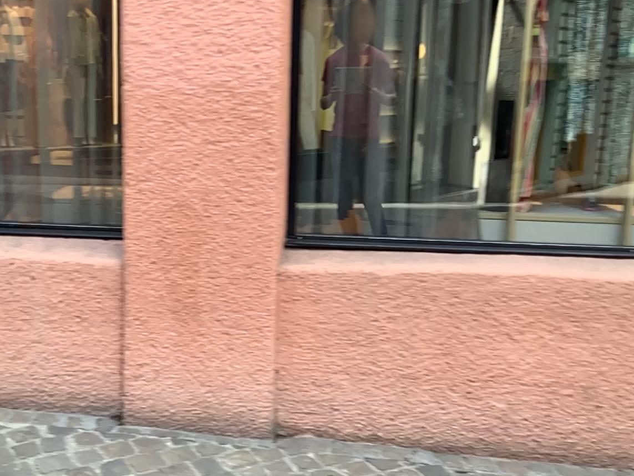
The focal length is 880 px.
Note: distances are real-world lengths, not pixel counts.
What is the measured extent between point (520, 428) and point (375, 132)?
1132 mm

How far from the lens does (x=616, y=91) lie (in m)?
3.39

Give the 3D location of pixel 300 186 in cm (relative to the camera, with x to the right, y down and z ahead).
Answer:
(-6, -19, 327)

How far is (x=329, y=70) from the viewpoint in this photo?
124 inches

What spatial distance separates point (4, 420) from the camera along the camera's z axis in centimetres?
284

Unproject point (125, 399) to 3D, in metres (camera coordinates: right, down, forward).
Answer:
(-0.64, 0.54, 2.94)

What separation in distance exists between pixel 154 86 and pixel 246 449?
1176mm

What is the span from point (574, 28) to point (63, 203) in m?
2.04

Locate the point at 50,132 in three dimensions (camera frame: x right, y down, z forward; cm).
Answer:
(-99, -39, 325)

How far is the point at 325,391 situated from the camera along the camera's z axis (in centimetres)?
292

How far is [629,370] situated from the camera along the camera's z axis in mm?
2890

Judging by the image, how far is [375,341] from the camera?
9.50 feet

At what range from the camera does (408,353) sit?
290 cm

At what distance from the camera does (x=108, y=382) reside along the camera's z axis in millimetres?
2945

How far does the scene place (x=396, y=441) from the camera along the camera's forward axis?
2934 mm

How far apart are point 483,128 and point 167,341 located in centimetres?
140
